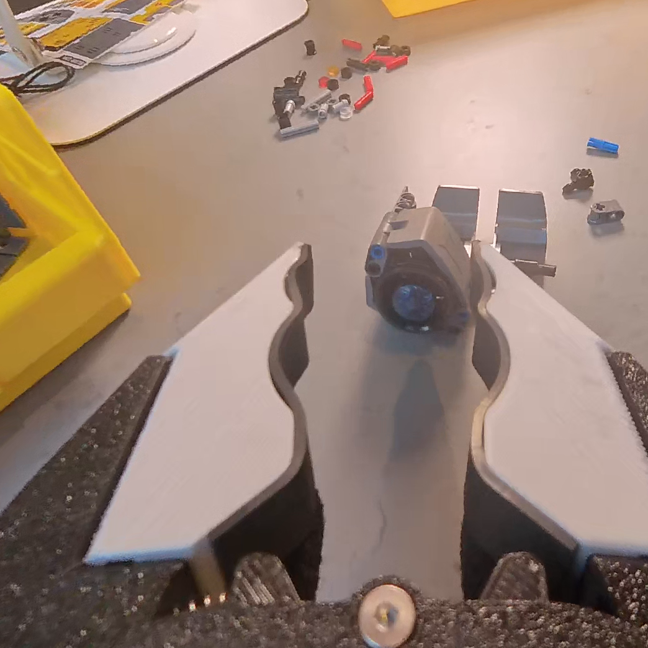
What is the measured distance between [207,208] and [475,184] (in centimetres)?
14.5

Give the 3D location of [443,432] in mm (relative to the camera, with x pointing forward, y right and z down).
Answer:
(182, 46, 39)

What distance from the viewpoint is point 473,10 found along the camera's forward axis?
0.35m

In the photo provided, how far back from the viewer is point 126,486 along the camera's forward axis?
7.6 centimetres

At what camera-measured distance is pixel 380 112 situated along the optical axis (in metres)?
0.30

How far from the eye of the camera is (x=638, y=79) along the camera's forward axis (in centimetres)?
27.0

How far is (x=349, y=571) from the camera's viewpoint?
0.17 metres

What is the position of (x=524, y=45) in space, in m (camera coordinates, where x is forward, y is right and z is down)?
(0.312, 0.138, -0.190)

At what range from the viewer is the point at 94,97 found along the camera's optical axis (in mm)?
363

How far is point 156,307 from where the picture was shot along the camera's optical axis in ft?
0.81

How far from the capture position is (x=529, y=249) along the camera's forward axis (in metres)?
0.21

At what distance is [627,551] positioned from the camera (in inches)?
2.31

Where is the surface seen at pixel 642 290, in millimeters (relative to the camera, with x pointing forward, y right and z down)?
(194, 137, -15)
